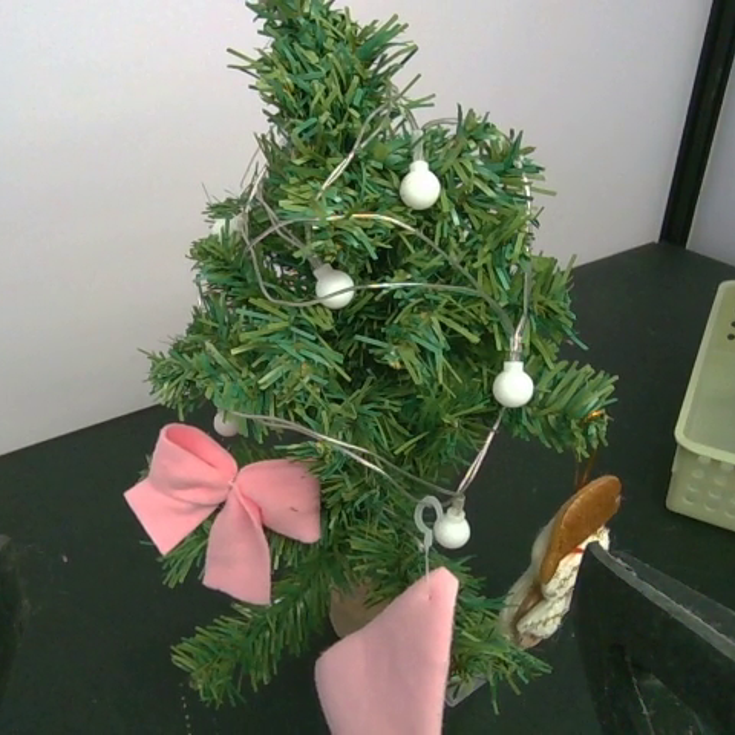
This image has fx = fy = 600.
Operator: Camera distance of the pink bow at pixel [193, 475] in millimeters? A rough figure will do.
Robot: approximately 310 mm
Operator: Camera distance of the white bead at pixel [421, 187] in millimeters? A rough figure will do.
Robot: approximately 230 mm
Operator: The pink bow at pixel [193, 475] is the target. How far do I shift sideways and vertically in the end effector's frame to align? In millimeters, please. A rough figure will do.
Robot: left 56 mm, down 111 mm
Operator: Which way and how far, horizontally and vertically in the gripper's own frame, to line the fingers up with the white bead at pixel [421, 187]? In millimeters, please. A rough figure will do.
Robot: right 45 mm, up 35 mm
